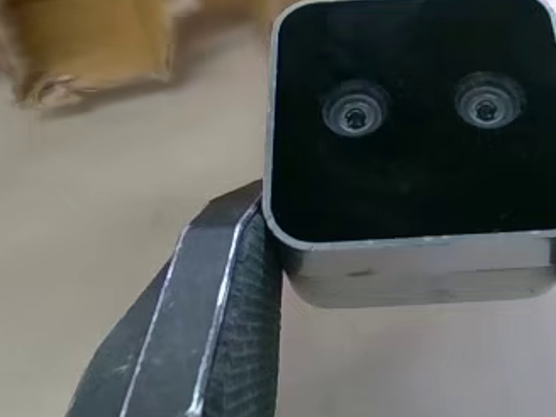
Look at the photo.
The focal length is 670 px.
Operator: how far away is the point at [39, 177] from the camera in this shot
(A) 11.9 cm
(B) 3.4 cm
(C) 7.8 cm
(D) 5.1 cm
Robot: A
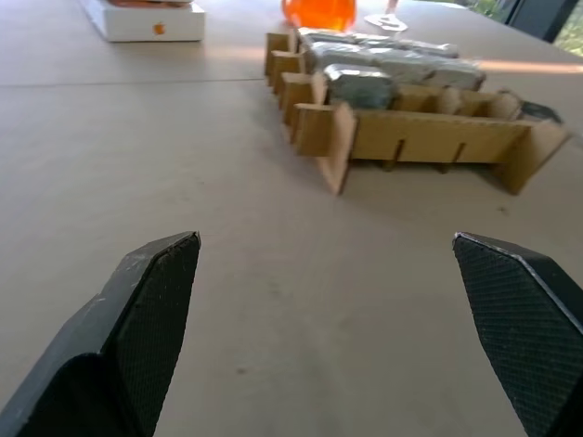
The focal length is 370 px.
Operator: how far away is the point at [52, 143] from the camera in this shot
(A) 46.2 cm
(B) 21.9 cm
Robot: B
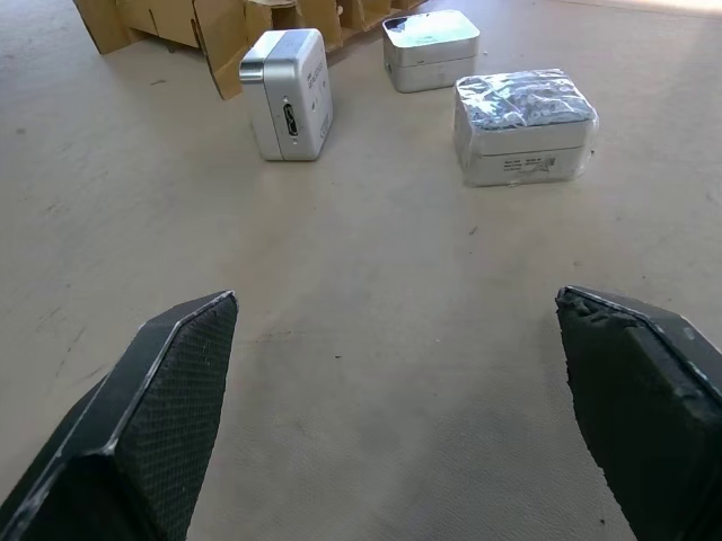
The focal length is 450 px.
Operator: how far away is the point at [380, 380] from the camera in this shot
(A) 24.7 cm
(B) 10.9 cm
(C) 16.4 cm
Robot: B
